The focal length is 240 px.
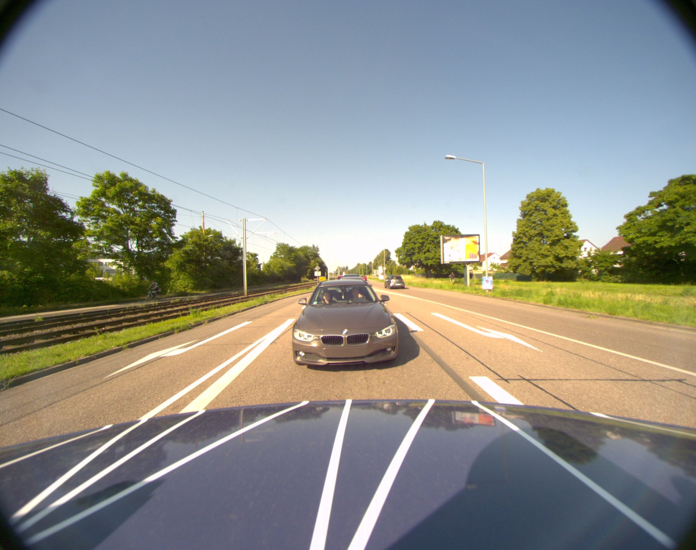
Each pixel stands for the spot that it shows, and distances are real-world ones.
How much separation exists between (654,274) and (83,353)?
53111 mm

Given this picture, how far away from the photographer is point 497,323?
8125 millimetres

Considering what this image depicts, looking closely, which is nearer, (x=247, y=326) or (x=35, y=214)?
(x=247, y=326)

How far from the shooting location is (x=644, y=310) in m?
8.44

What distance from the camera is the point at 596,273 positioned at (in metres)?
37.0

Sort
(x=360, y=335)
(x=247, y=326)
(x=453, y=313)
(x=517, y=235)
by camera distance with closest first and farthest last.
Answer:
(x=360, y=335) < (x=247, y=326) < (x=453, y=313) < (x=517, y=235)

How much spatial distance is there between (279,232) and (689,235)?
35.0 metres

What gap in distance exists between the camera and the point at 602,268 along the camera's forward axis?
115ft

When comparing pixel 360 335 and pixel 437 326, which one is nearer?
pixel 360 335

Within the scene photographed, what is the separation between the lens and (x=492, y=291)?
16.9 m

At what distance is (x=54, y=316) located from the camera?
13262 millimetres

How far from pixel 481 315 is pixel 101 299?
89.8 feet

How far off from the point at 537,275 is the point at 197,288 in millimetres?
50416

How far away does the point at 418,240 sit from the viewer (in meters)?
58.6

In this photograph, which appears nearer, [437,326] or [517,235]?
[437,326]

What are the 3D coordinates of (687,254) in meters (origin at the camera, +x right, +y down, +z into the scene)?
(30.27, -2.05, 21.88)

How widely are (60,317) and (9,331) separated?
13.8ft

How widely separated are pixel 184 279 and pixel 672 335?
38209 millimetres

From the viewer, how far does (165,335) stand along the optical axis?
7378 millimetres

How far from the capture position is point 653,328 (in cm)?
714

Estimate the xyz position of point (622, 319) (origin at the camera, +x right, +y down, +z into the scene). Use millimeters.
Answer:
(9085, 1404, 8133)

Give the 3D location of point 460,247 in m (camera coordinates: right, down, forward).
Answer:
(10.99, -2.96, 24.08)

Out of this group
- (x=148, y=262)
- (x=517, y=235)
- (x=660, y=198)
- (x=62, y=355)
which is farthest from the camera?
(x=517, y=235)
